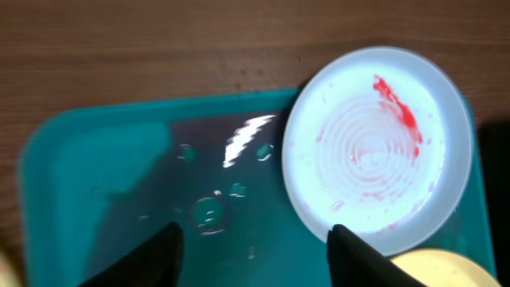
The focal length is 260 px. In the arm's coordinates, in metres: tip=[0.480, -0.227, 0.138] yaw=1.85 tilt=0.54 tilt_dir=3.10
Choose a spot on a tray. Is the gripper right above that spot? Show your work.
Tray: at (124, 171)
Spot straight below the gripper: (225, 189)
Gap right in the image ≈ -0.087 m
Gap up in the image ≈ 0.017 m
Image right, in the arm's axes = (cos(yaw), sin(yaw)) = (cos(1.85), sin(1.85)) = (-0.276, 0.961)
Image up, in the arm's axes = (-sin(yaw), cos(yaw)) = (-0.961, -0.276)
Move = gap right × image right + gap up × image up = -0.087 × (-0.276, 0.961) + 0.017 × (-0.961, -0.276) = (0.008, -0.088) m
Target = tip + move = (0.480, -0.227) + (0.008, -0.088) = (0.488, -0.315) m
Length of the move = √(0.008² + (-0.088)²) = 0.088 m
Lined up (within 0.02 m)? 0.088 ≥ 0.02, so no
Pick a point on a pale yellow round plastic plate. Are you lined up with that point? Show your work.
Pale yellow round plastic plate: at (438, 267)
Spot straight below the gripper: (225, 189)
Gap right in the image ≈ 0.211 m
Gap up in the image ≈ -0.079 m
Image right, in the arm's axes = (cos(yaw), sin(yaw)) = (cos(1.85), sin(1.85)) = (-0.276, 0.961)
Image up, in the arm's axes = (-sin(yaw), cos(yaw)) = (-0.961, -0.276)
Move = gap right × image right + gap up × image up = 0.211 × (-0.276, 0.961) + (-0.079) × (-0.961, -0.276) = (0.018, 0.225) m
Target = tip + move = (0.480, -0.227) + (0.018, 0.225) = (0.498, -0.002) m
Length of the move = √(0.018² + 0.225²) = 0.226 m
Lined up (within 0.02 m)? 0.226 ≥ 0.02, so no
